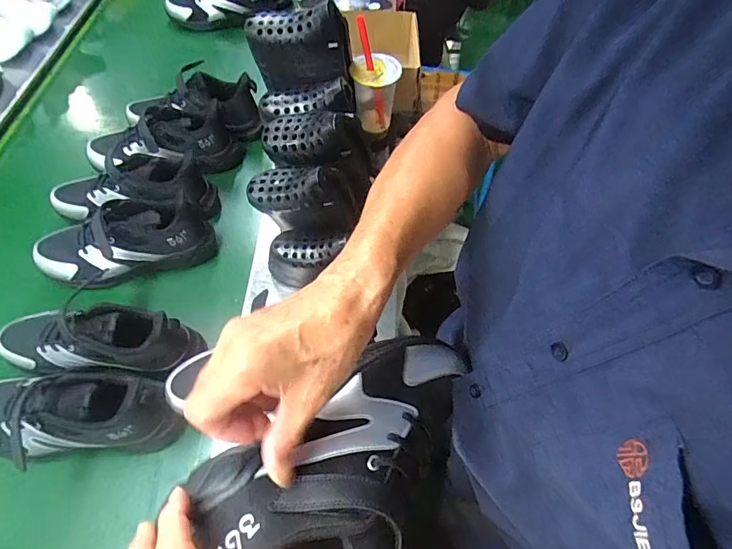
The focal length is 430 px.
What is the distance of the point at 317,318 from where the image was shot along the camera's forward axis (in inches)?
10.59

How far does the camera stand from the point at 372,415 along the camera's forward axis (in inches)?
12.73

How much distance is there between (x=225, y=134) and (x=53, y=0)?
2.010 ft

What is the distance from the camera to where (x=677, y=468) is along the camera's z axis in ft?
0.626

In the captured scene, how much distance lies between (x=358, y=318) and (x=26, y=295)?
0.707 meters

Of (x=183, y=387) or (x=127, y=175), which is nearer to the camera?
(x=183, y=387)

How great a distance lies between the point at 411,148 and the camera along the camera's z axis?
0.354 m

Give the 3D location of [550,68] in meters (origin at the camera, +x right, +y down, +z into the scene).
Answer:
(0.118, -0.132, 0.277)

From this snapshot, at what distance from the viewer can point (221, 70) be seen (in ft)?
3.403

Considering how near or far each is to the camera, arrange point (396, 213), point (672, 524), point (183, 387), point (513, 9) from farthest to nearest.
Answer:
1. point (513, 9)
2. point (183, 387)
3. point (396, 213)
4. point (672, 524)

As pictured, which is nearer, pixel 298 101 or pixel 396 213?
pixel 396 213

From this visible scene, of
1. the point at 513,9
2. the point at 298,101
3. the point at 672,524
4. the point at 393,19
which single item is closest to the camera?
the point at 672,524

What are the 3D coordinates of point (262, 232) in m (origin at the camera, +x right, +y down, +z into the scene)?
(-0.169, -0.069, 0.702)

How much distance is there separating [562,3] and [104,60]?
1.134m

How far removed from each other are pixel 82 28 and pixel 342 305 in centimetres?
115.6

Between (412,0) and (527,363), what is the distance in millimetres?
1124

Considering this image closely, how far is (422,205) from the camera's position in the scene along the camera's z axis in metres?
0.329

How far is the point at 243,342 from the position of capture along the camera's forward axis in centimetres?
25.4

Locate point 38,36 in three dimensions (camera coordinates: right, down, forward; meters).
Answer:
(-0.717, -0.523, 0.945)

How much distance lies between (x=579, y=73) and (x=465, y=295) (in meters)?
0.233

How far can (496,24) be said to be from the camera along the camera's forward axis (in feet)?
6.992

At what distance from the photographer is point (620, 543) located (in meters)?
0.211

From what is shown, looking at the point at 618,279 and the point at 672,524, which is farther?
the point at 618,279
